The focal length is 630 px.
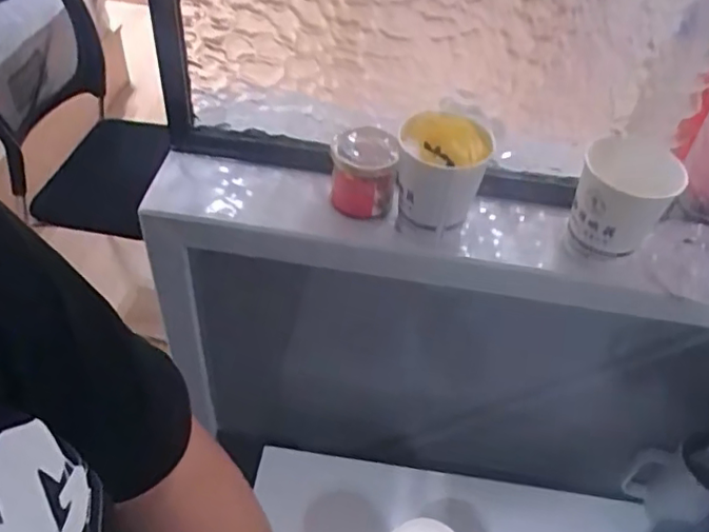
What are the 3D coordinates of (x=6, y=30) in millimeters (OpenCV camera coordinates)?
(-828, -562, 1519)

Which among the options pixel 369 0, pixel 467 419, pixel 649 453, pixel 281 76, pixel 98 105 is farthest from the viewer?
pixel 98 105

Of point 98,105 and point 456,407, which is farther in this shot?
point 98,105

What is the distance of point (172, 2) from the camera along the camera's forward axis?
1.514 ft

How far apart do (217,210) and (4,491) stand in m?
0.315

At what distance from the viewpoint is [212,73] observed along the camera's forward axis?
1.653 ft

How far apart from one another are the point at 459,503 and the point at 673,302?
313 millimetres

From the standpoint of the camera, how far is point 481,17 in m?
0.446

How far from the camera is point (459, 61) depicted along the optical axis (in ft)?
1.561

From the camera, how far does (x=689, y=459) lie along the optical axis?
578mm

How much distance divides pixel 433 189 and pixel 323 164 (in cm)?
12.0

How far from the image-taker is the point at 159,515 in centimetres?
38.1

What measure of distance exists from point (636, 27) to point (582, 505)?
1.557ft

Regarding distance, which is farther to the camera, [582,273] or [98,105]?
[98,105]

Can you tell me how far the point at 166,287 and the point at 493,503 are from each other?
1.316ft

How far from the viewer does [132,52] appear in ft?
6.552

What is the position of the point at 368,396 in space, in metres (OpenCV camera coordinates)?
(0.016, 0.153, 0.746)

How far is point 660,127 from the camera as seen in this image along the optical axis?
493mm

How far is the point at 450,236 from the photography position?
0.498 m

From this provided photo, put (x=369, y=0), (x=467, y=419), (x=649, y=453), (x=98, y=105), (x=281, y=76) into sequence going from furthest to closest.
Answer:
(x=98, y=105) > (x=467, y=419) > (x=649, y=453) > (x=281, y=76) > (x=369, y=0)

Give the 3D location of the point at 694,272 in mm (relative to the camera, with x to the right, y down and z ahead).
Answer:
(270, 5, 500)

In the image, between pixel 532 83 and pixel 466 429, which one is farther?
pixel 466 429

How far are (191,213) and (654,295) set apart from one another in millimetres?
371
